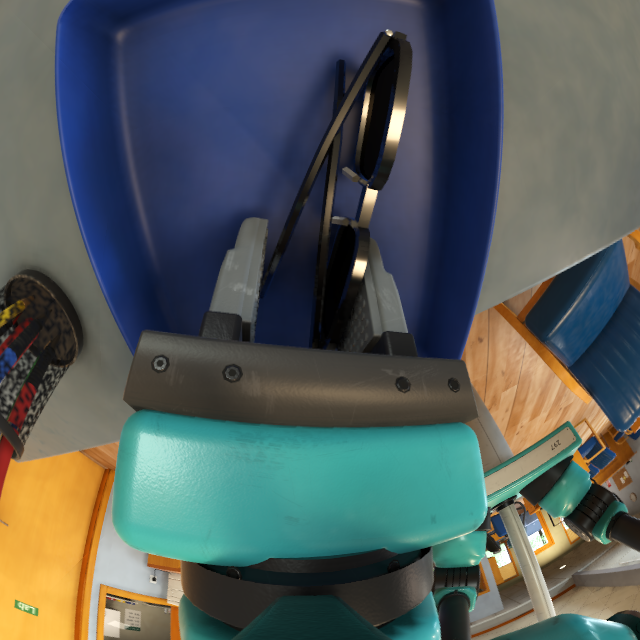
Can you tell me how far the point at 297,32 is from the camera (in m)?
0.076

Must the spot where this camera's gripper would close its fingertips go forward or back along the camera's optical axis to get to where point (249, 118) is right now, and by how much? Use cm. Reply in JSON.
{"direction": "back", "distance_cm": 3.0}

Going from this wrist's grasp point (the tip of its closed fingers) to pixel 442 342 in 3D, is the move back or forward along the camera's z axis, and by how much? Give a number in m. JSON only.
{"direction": "forward", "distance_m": 0.026}

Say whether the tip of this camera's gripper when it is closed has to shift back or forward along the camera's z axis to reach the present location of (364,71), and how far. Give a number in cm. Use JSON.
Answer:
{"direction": "back", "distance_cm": 6.3}

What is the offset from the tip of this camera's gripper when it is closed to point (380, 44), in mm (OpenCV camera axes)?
(27, -62, -69)

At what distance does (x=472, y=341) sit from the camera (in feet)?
4.358

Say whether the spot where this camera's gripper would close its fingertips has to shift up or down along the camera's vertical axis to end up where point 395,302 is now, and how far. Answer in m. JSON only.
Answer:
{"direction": "down", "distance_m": 0.023}

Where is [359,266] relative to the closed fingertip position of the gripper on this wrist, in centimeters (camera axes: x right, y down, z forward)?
(2.1, 1.0, -3.2)

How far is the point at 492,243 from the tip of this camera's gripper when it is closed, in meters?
0.118

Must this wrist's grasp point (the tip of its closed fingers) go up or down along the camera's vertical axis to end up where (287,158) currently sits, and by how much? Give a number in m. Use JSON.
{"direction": "up", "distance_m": 0.044}

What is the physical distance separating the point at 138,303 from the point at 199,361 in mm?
87

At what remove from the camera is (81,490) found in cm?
145.8

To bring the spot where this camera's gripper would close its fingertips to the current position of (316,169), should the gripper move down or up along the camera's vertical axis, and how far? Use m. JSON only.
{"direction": "up", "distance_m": 0.021}

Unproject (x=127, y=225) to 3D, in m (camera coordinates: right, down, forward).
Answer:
(-0.093, -0.045, 0.108)

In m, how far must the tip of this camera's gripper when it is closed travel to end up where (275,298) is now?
0.034

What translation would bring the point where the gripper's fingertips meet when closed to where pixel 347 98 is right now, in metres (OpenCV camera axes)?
(0.016, -0.043, -0.057)

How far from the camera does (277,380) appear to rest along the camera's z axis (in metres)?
0.063

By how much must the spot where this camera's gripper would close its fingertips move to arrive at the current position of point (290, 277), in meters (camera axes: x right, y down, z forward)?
(-0.008, 0.007, 0.017)

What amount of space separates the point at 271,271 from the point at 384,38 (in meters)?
0.101
